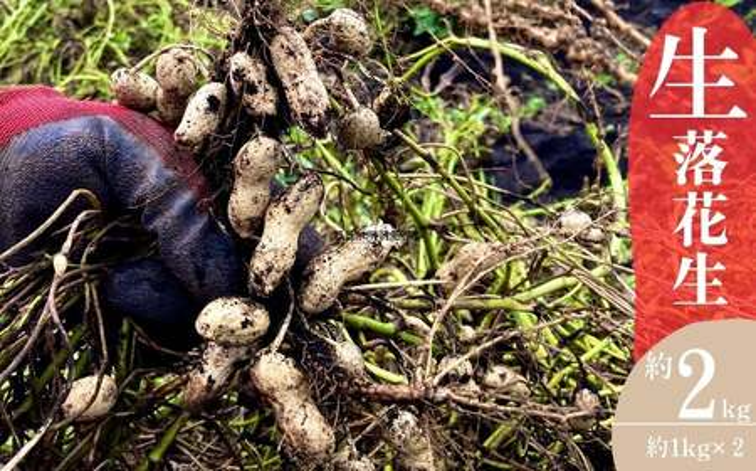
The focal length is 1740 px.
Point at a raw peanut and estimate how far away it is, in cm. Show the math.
Pixel: (283, 232)
Endpoints: (256, 291), (313, 174)
Size in the image = sqrt((313 - 256)**2 + (291 - 174)**2) = 130 px
Physical size ~ 4.3 cm
Distance from the camera = focal length * physical size / size in the image = 1740 * 4.3 / 130 = 57.6 cm
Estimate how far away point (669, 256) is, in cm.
68.1
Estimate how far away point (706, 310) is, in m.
0.667
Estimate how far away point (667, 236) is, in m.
0.685
